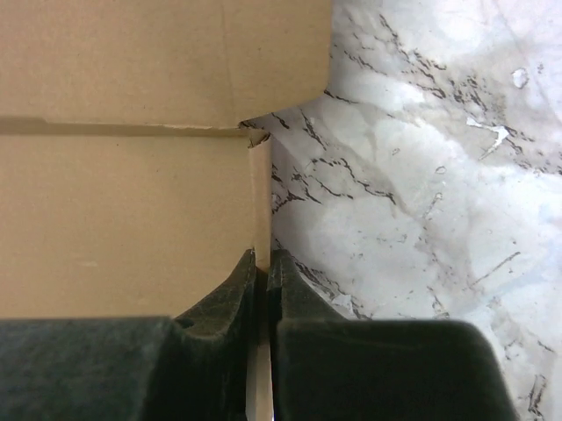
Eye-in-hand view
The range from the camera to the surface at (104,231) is 15.5 centimeters.
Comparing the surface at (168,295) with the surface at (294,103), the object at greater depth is the surface at (168,295).
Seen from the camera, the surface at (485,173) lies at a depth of 13.0 centimeters.
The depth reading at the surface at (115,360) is 3.2 centimeters.
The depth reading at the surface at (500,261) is 13.9 centimeters.
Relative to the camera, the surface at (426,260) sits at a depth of 14.4 centimeters.
